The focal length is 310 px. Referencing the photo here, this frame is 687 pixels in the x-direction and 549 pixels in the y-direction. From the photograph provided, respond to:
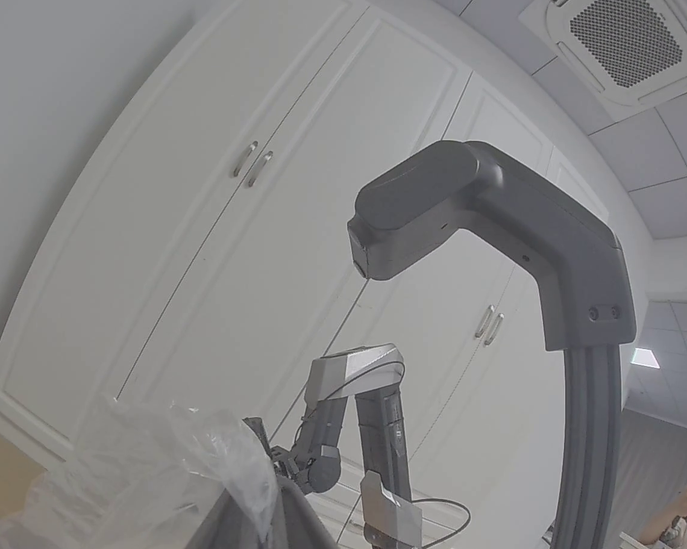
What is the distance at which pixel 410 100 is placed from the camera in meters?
0.88

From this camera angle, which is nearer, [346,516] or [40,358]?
[40,358]

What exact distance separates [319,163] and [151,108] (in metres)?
0.47

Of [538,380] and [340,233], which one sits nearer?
[340,233]

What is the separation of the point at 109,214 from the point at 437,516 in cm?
130.0

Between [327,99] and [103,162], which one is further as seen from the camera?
[327,99]

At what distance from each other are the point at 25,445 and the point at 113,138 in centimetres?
93.8

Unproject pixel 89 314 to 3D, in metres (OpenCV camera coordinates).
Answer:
(-0.622, 0.085, 0.599)

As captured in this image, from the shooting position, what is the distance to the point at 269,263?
0.74m

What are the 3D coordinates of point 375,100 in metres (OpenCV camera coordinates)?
(0.107, -0.489, 0.850)

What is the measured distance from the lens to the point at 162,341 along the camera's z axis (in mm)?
651

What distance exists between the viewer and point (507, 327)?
3.036 feet

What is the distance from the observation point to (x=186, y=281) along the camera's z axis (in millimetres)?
681

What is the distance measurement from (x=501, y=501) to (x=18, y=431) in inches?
70.11

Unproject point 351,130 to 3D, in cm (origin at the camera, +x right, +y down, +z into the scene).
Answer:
(3.3, -38.6, 82.3)

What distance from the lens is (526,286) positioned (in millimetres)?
958

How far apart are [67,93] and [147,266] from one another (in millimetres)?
578

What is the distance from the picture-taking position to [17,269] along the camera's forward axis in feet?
2.22

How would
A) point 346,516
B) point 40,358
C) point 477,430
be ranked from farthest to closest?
point 477,430
point 346,516
point 40,358

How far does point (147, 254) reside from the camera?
25.88 inches

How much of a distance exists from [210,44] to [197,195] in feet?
1.55

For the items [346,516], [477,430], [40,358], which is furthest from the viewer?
[477,430]

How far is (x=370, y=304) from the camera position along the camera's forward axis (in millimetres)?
803
